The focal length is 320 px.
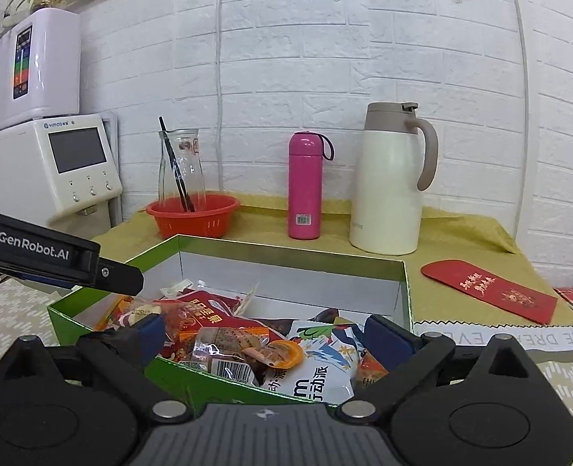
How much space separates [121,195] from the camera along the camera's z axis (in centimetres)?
77.2

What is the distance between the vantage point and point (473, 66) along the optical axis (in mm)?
508

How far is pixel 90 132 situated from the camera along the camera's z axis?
64.9cm

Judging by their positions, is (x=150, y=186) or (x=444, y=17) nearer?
(x=444, y=17)

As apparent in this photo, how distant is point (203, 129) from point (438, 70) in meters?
0.519

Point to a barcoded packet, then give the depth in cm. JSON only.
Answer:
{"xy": [229, 364], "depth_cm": 18.0}

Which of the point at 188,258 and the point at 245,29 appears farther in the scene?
the point at 245,29

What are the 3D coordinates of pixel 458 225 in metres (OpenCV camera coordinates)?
(0.348, -0.017, 0.584)

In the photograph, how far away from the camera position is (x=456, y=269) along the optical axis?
45.5cm

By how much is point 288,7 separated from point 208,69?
22.4 cm

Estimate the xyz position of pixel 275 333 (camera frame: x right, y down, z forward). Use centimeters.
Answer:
(-0.8, 7.9, 24.6)

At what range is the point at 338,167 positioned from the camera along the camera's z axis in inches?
25.09

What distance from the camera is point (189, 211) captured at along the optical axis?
603mm

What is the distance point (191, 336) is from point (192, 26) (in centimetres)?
68.1

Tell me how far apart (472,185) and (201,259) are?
0.542m

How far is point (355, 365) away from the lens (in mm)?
193

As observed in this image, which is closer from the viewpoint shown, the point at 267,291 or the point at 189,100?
the point at 267,291

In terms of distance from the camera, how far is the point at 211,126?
0.669 meters
